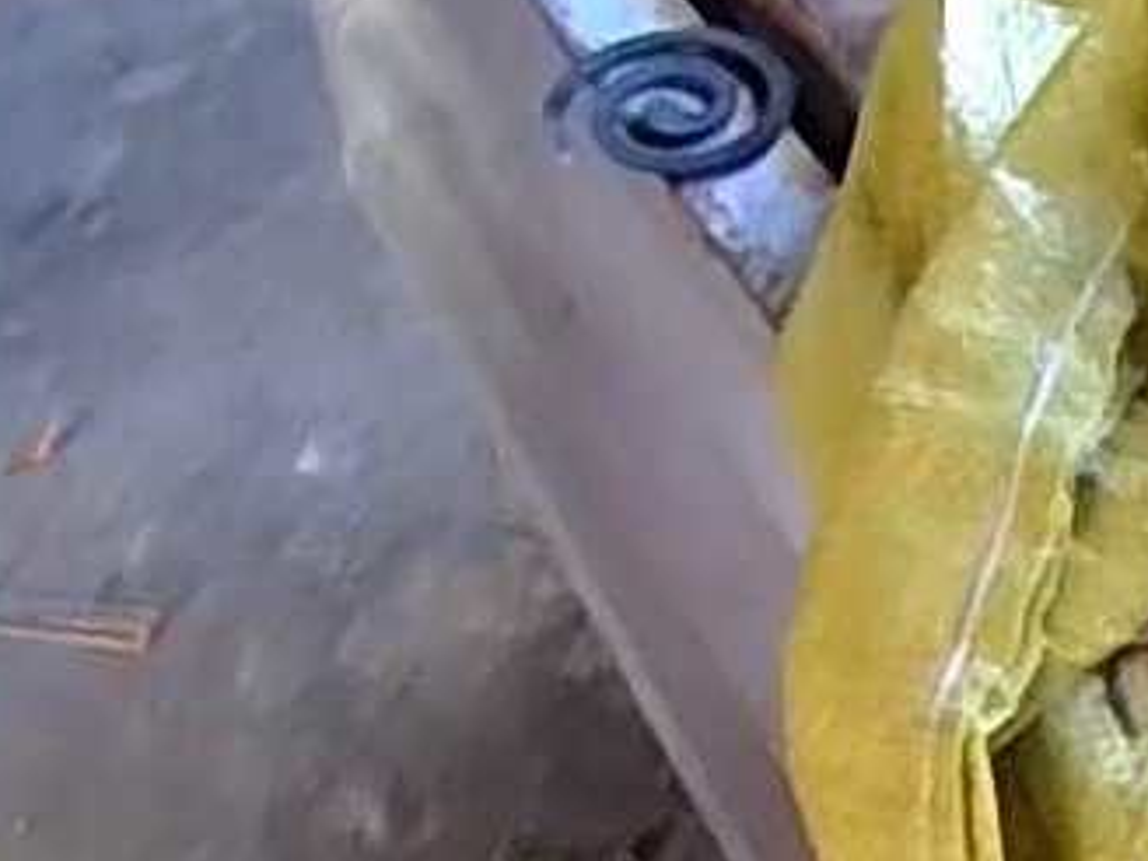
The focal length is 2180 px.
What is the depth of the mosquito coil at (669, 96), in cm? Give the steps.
Endpoints: (543, 106), (795, 106)
Physical size: about 6.7 cm
Size in the image = 795 - 543 = 252 px
Distance = focal length * physical size / size in the image = 2180 * 6.7 / 252 = 58.0 cm
